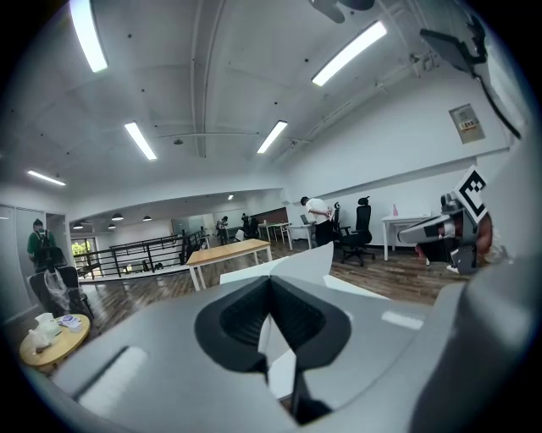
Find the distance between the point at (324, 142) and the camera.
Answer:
Somewhere near 248.5 cm.
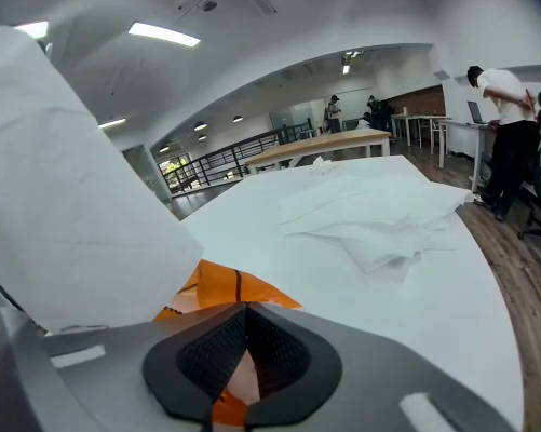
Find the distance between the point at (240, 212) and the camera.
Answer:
Somewhere near 35.6 cm.
